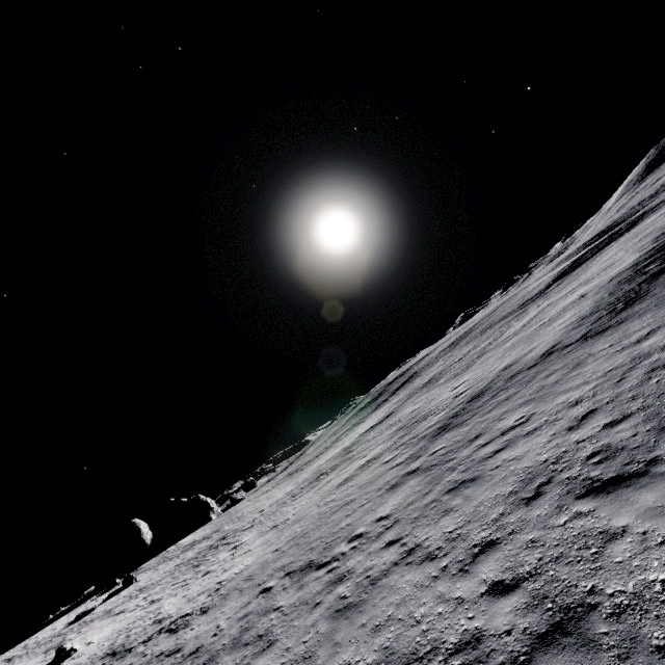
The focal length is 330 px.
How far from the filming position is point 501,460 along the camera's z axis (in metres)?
8.57

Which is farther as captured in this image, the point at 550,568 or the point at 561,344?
the point at 561,344

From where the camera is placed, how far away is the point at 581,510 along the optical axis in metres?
5.23

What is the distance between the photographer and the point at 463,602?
5.15 m

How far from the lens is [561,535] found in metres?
5.04

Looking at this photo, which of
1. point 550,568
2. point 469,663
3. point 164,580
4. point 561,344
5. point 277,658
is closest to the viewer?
point 469,663

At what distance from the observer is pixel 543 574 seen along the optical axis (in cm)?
464

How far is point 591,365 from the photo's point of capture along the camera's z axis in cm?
1018

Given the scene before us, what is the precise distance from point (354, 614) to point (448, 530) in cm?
257

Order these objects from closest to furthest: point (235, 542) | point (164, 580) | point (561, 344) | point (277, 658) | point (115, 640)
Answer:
point (277, 658), point (561, 344), point (115, 640), point (235, 542), point (164, 580)

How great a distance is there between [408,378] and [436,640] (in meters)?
55.1

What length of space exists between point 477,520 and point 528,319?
931 inches

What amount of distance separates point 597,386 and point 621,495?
4589 mm

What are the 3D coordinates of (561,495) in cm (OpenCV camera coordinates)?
(403, 286, 585)

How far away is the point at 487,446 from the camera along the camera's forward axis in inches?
395

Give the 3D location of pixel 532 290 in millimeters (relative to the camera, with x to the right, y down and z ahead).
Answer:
(25585, -5383, 42531)

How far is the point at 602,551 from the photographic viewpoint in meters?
4.36

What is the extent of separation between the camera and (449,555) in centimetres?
646

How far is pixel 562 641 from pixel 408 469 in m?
9.98

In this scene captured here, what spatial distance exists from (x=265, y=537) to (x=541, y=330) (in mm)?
20726

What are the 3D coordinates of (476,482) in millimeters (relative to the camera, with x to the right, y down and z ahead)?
(3652, 3810, 8438)
